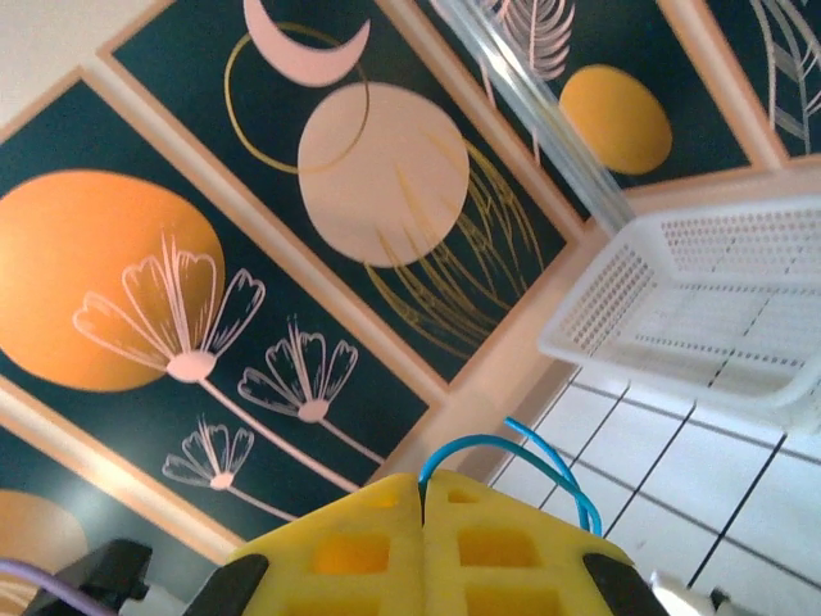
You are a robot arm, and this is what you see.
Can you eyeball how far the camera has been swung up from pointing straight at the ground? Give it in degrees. 71
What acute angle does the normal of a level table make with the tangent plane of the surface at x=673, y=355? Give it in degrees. 90
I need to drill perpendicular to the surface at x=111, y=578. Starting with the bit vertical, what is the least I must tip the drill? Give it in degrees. 61
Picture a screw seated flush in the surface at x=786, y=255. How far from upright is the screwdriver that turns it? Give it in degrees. 79
